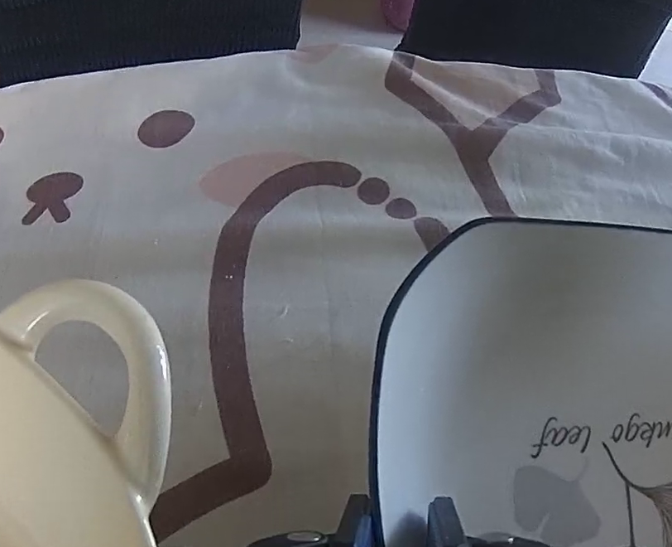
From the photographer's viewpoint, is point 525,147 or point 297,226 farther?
point 525,147

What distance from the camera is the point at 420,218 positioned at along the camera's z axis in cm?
24.3

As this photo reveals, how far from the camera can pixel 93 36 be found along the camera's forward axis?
2.009 feet

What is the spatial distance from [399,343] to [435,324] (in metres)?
0.016

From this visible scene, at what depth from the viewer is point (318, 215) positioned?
237 millimetres

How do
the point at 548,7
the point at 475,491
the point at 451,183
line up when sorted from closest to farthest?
the point at 475,491
the point at 451,183
the point at 548,7

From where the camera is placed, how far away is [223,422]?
18.8cm

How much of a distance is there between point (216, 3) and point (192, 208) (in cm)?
49.3

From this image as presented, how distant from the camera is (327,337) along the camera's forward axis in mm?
209

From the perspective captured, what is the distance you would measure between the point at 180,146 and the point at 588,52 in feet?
2.496

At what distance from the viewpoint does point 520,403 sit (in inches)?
6.96

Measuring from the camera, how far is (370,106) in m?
0.273

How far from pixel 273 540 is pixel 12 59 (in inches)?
26.65

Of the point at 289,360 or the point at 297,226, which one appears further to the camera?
the point at 297,226

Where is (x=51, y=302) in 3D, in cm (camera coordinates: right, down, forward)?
(-7.0, 0.5, 14.2)

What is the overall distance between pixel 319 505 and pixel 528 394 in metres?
0.072

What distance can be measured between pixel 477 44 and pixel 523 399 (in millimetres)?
755

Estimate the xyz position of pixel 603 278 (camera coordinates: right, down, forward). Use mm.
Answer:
(86, 0, 187)

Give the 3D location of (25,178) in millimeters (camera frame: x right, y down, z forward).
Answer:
(-130, -43, 234)

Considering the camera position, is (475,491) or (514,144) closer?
(475,491)

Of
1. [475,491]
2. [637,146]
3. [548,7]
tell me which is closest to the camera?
[475,491]

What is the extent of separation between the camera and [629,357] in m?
0.186

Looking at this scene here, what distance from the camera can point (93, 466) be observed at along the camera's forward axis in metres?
0.127
